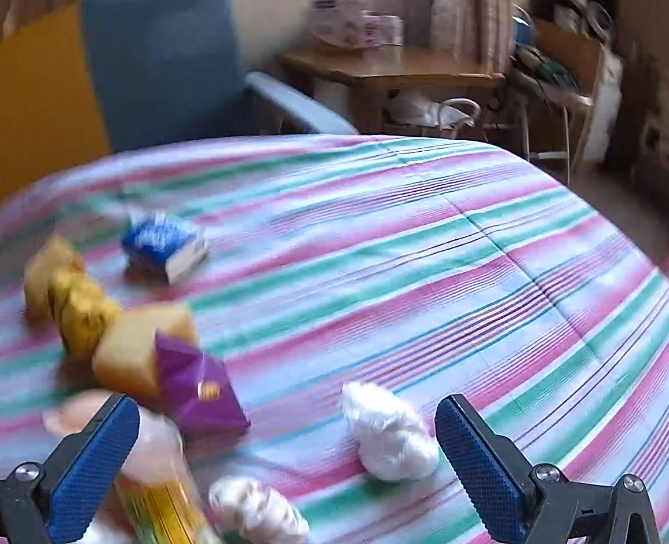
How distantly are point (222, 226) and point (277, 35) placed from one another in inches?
39.49

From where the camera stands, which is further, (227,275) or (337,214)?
(337,214)

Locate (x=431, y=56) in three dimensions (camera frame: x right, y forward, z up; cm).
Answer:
(33.7, 98.1, 70.0)

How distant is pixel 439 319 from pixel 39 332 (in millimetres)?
351

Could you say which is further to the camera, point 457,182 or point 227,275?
point 457,182

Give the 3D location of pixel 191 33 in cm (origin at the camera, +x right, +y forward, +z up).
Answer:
(-31.7, 66.2, 58.2)

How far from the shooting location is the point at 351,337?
25.2cm

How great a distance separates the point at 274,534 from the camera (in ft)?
0.438

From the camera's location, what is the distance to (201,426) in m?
0.167

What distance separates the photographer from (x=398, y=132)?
35.24 inches

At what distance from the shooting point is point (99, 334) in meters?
0.209

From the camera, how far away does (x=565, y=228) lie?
0.354m

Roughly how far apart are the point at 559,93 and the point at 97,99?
1.577m

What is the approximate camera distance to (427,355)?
0.787 feet

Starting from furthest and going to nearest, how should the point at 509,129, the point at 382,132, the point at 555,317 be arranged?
the point at 509,129 > the point at 382,132 > the point at 555,317

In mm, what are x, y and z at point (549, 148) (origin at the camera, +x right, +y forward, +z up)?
(1104, 1488, 626)

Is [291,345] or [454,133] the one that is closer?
[291,345]

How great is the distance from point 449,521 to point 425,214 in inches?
11.19

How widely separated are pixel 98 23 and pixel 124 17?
0.219 feet

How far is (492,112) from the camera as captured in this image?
1.321 m

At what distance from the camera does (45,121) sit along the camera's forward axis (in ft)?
1.894

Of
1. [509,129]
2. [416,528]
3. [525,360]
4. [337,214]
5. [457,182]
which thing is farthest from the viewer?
[509,129]

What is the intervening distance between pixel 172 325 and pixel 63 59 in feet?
2.682
